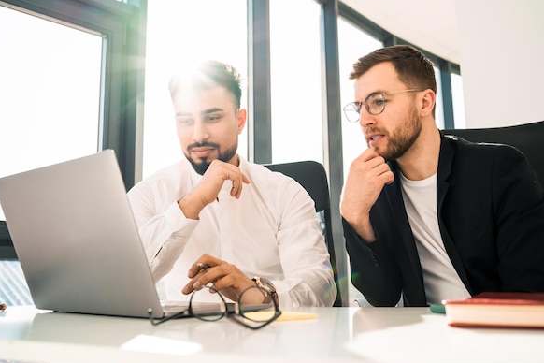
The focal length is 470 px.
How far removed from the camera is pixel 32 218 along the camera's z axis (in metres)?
0.82

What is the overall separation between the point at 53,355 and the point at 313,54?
338 cm

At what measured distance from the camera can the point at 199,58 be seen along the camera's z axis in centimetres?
226

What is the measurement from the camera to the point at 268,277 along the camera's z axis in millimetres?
1464

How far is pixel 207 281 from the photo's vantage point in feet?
3.00

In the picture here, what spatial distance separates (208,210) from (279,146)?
58.2 inches

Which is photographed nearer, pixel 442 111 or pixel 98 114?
pixel 98 114

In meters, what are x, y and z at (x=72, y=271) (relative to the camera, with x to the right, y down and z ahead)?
(-0.34, 0.15, 0.80)

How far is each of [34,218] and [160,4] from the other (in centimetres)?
174

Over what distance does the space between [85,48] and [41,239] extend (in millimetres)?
1391

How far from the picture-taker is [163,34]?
2.27 m

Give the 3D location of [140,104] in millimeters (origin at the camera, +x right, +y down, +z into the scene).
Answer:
(-575, -338, 2054)

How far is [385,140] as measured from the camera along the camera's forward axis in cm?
153

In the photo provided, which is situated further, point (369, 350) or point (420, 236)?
point (420, 236)

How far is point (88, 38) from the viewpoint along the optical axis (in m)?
1.99

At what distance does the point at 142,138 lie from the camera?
6.66 feet

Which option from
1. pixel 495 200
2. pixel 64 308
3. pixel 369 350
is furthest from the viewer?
pixel 495 200

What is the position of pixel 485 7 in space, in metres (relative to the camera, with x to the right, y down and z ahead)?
(1.25, -1.02, 2.75)

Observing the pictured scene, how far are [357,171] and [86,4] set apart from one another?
1.36 meters

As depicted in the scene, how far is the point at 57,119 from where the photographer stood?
1.88 metres

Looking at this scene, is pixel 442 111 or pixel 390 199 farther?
pixel 442 111

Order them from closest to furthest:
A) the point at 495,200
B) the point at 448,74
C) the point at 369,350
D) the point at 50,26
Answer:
the point at 369,350 < the point at 495,200 < the point at 50,26 < the point at 448,74

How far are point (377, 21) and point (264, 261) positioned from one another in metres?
3.37
